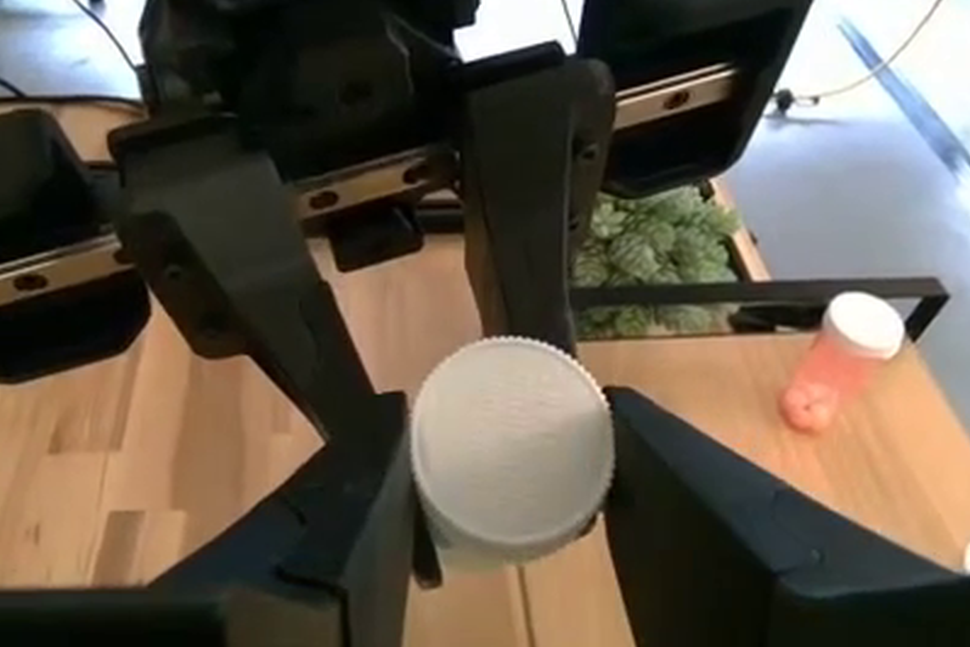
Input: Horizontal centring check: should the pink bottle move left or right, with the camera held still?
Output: left
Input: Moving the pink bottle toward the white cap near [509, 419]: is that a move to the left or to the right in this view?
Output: left
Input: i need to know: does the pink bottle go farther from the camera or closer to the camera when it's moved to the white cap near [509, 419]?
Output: closer
